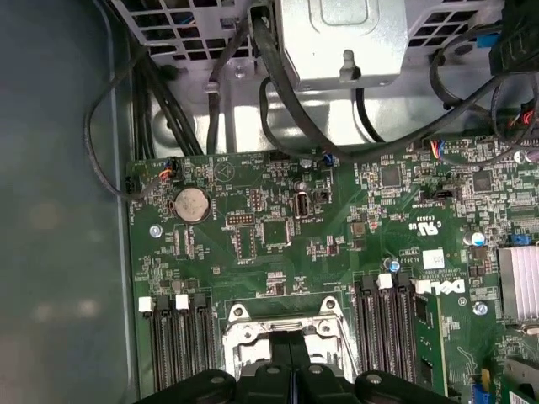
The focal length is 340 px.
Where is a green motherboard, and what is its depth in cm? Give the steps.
Pixel: (272, 233)
Edges: (132, 274), (499, 274)
Apparent span = 499 − 132 = 367 px
Real span ≈ 22.7 cm
Distance = focal length × real span ÷ apparent span = 340 × 22.7 ÷ 367 = 21.0 cm
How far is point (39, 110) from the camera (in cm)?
13.1
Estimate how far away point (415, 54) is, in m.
0.224
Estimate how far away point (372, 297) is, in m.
0.199
